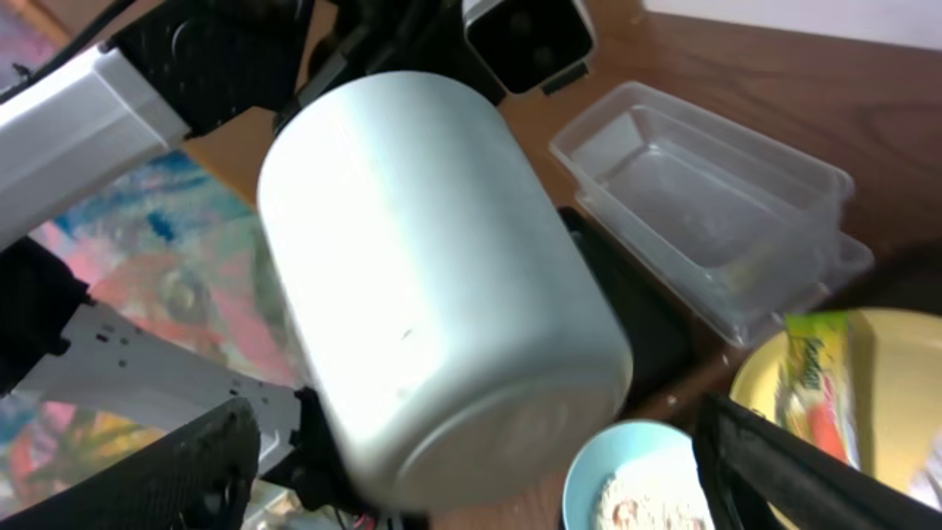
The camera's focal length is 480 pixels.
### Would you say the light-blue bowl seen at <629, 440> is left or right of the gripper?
Right

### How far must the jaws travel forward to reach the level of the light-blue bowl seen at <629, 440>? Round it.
9 inches

